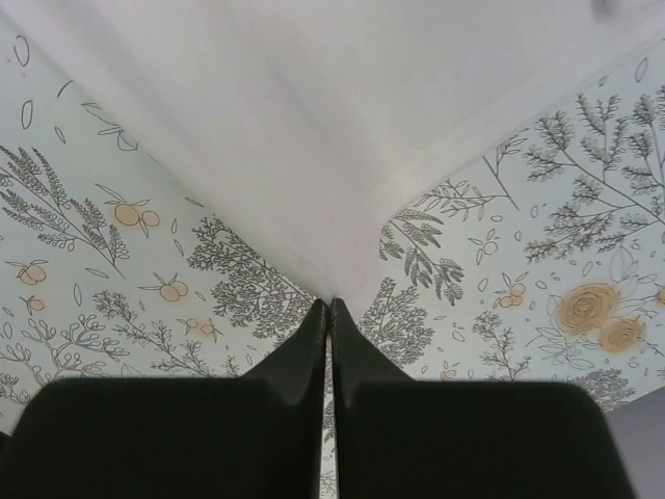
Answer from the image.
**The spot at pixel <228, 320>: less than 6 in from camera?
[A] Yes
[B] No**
[B]

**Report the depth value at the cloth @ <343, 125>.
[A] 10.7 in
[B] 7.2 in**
[B]

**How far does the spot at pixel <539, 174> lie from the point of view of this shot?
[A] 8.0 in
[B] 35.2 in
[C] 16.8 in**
[A]

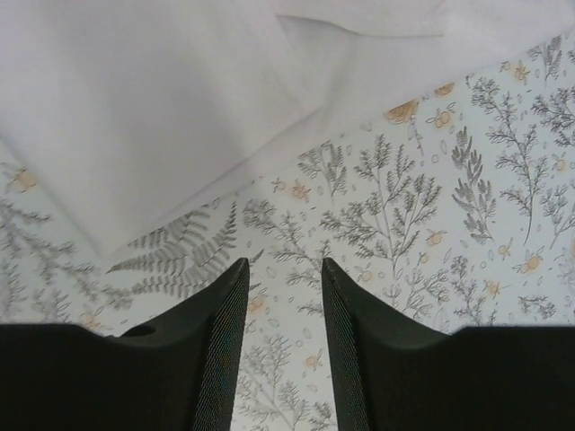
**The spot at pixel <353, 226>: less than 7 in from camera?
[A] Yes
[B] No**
[B]

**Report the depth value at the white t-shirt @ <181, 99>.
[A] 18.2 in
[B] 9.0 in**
[B]

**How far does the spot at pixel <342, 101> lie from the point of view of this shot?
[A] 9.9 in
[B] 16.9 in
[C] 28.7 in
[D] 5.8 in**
[A]

